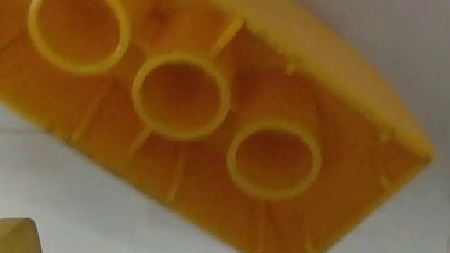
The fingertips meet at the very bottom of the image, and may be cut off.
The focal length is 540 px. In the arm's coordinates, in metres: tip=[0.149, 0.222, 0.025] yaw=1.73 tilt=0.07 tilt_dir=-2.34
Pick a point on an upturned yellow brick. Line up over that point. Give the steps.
Upturned yellow brick: pixel (173, 97)
Going straight down, the gripper lands at: (256, 201)
Error right in the image ≈ -0.012 m
Error up in the image ≈ 0.032 m
Image right, in the arm's axes = (cos(yaw), sin(yaw)) = (cos(1.73), sin(1.73)) = (-0.159, 0.987)
Image up, in the arm's axes = (-sin(yaw), cos(yaw)) = (-0.987, -0.159)
Move = error right * image right + error up * image up = -0.012 * (-0.159, 0.987) + 0.032 * (-0.987, -0.159) = (-0.030, -0.017) m
New position = tip + move = (0.149, 0.222) + (-0.030, -0.017) = (0.119, 0.205) m
Length of the move = sqrt((-0.030)^2 + (-0.017)^2) = 0.034 m
Lined up before moving (within 0.02 m)? 0.034 >= 0.02, so no
